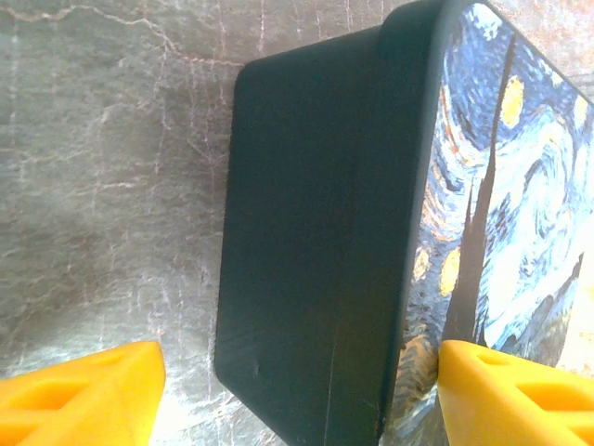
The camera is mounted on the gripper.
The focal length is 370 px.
Q: Which direction, up or down in its own view, must the hand go to point right at the box at pixel column 316, row 233?
A: Up
Q: How far do the fingertips need to slide left or right to match up with the box at pixel column 316, row 233?
A: Right: 0.4 cm
Q: Along the gripper's forward direction, how far do the fingertips have left to the box at pixel column 316, row 233?
A: Approx. 1.2 cm
